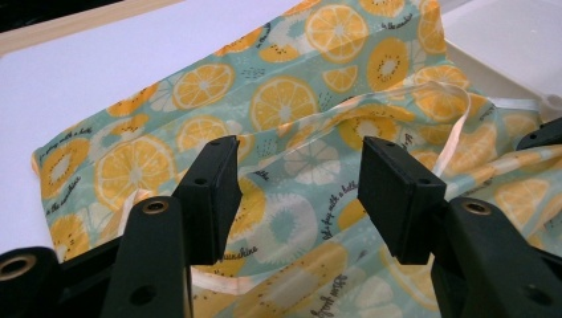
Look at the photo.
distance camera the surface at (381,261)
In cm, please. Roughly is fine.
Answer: 13 centimetres
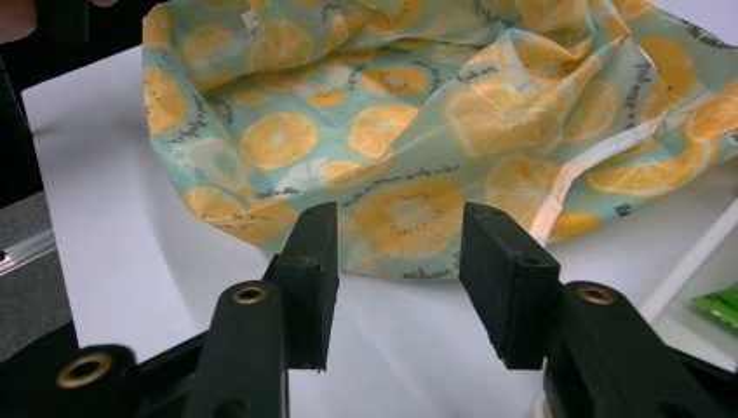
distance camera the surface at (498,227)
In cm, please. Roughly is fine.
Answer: 9 centimetres
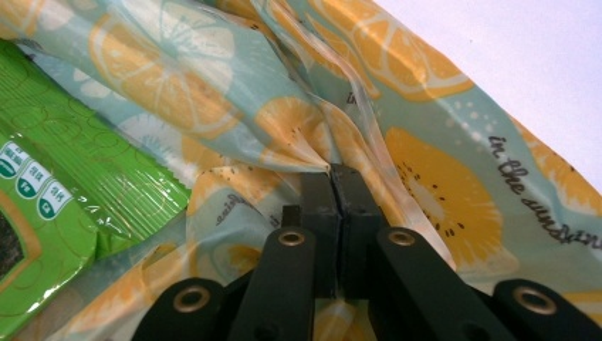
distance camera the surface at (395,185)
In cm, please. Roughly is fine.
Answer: 8 centimetres
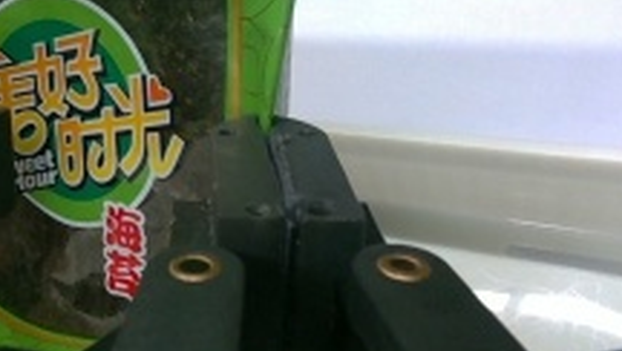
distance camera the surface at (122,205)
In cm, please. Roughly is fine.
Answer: 11 centimetres
